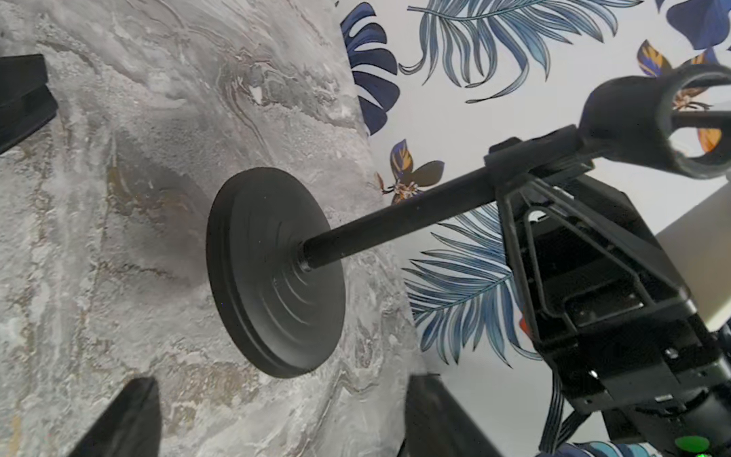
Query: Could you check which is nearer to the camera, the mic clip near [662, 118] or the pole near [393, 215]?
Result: mic clip
